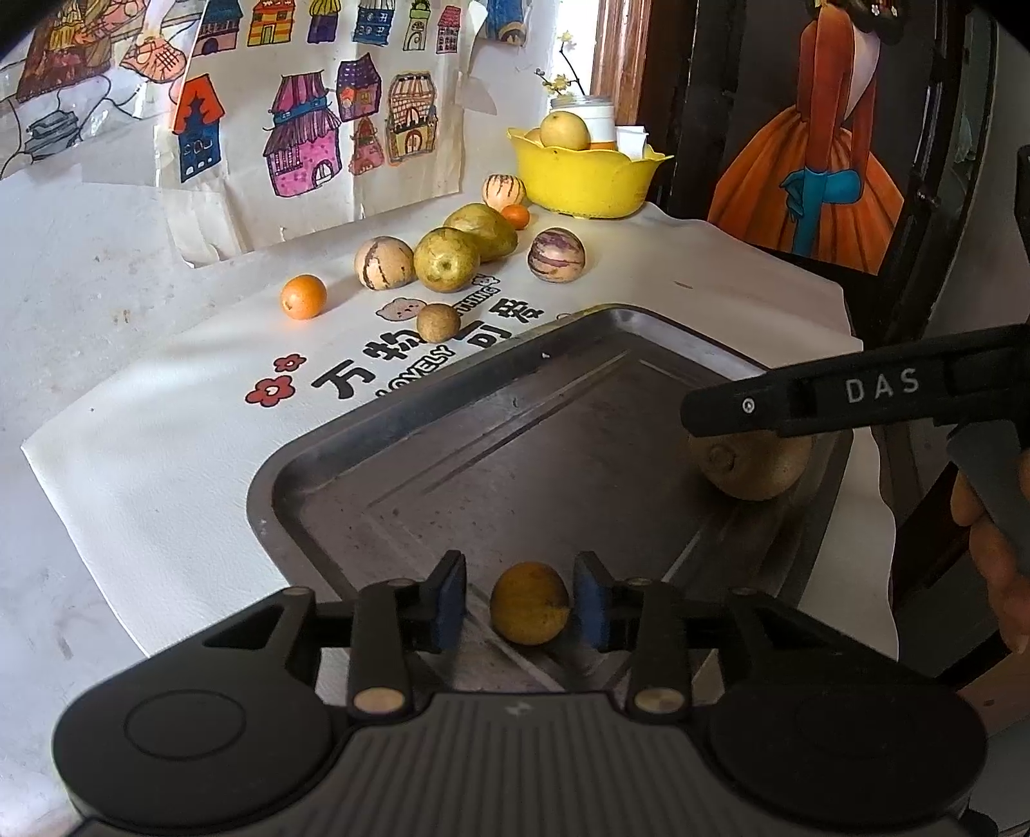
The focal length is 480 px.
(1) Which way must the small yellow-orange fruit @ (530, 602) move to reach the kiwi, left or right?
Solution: right
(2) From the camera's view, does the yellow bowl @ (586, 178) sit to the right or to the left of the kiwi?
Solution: left
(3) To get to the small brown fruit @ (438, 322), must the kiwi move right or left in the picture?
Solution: left
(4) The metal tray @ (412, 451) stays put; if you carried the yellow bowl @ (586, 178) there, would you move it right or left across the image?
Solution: left
